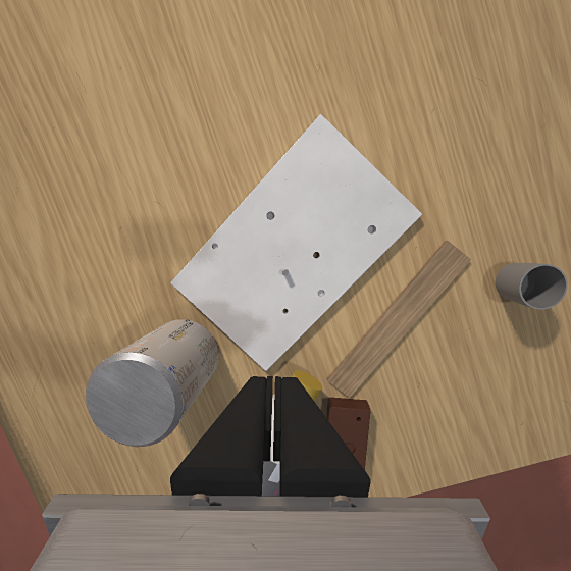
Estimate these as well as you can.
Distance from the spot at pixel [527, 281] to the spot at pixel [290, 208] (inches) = 9
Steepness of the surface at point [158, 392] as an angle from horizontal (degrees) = 0
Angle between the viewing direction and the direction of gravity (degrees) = 8
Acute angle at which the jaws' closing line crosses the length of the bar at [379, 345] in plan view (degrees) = 54
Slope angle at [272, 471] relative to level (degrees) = 9
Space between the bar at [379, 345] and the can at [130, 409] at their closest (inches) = 5
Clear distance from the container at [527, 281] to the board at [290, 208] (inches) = 4
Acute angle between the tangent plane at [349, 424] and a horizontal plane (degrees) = 0
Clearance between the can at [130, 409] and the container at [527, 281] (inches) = 11
